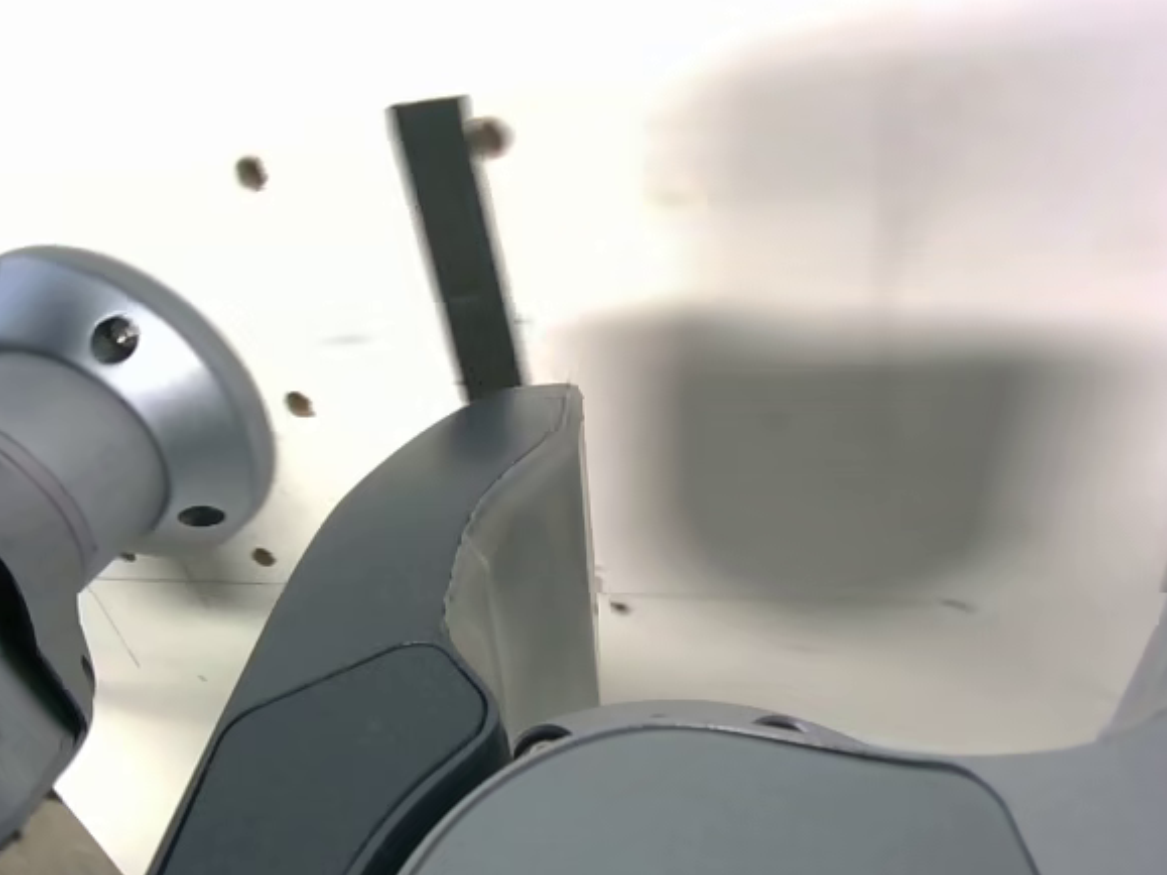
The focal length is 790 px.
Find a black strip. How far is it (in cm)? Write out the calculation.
Pixel: (442, 182)
Edges: (429, 254), (489, 239)
Span in the image = sqrt((489 - 429)^2 + (254 - 239)^2) = 62 px
Real span ≈ 1.6 cm
Depth = focal length * real span / span in the image = 790 * 1.6 / 62 = 20.4 cm
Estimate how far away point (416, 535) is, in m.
0.088
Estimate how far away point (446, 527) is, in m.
0.088
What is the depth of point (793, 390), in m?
0.201
